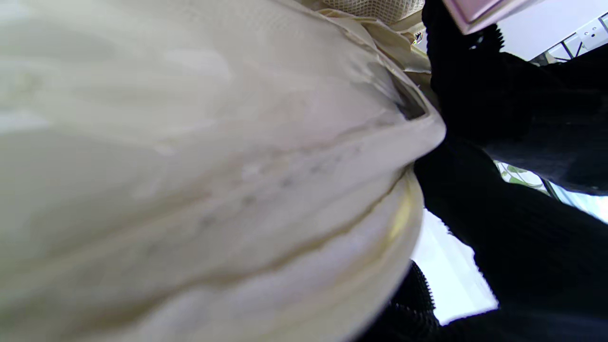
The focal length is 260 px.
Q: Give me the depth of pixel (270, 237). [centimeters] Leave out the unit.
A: 6.7
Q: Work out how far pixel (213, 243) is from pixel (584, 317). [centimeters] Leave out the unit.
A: 7.5
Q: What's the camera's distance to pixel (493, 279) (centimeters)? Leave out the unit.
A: 5.8
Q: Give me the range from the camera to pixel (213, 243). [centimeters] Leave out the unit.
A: 6.2
